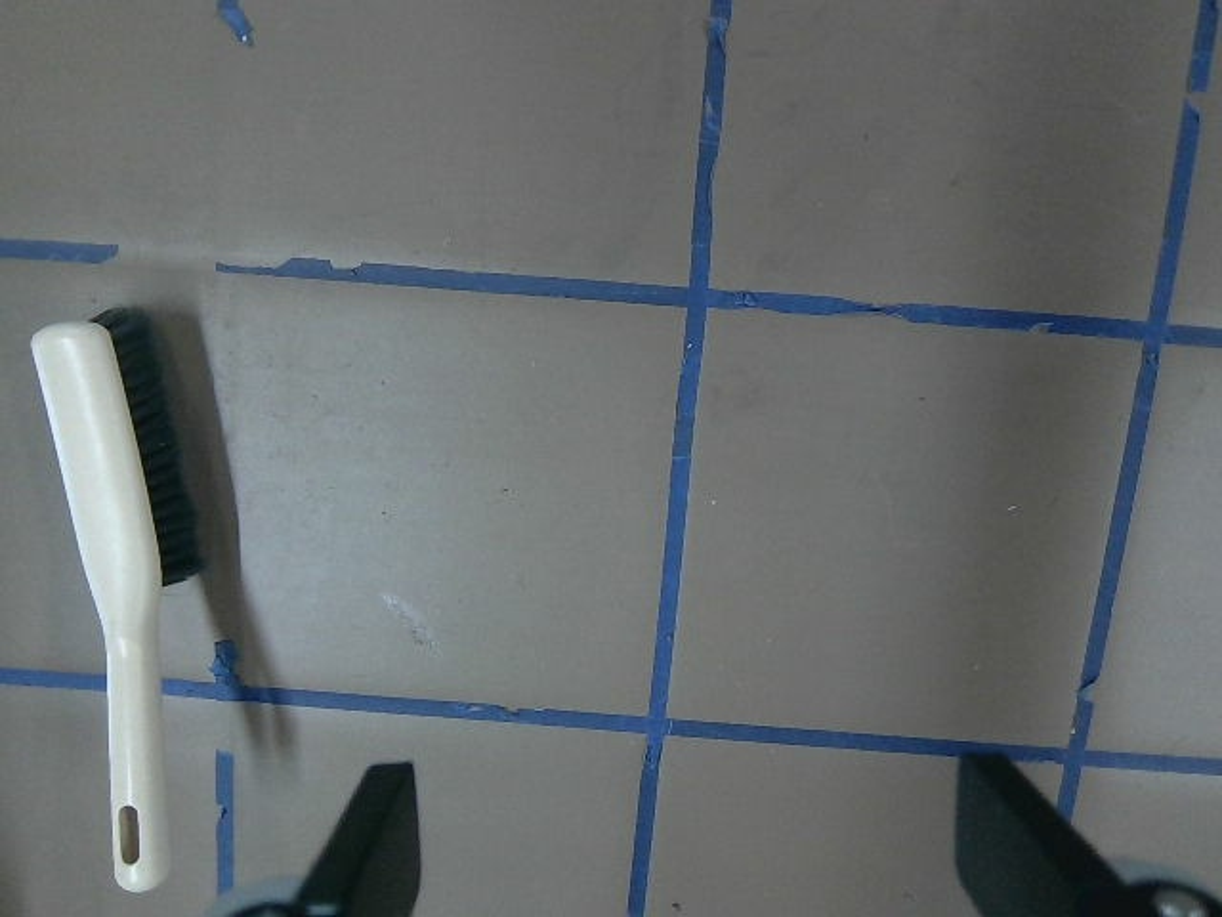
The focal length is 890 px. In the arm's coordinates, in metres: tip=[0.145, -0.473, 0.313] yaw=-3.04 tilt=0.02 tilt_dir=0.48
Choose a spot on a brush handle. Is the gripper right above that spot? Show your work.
Brush handle: pixel (73, 352)
Where the gripper would land: (649, 496)
Gap right in the image ≈ -0.268 m
Gap up in the image ≈ 0.083 m
Image right, in the arm's axes = (cos(yaw), sin(yaw)) = (cos(-3.04), sin(-3.04)) = (-0.995, -0.101)
Image up, in the arm's axes = (-sin(yaw), cos(yaw)) = (0.101, -0.995)
Move = gap right × image right + gap up × image up = -0.268 × (-0.995, -0.101) + 0.083 × (0.101, -0.995) = (0.275, -0.056) m
New position = tip + move = (0.145, -0.473) + (0.275, -0.056) = (0.420, -0.529) m
Length of the move = √(0.275² + (-0.056)²) = 0.281 m
Lined up (within 0.02 m)? 0.281 ≥ 0.02, so no
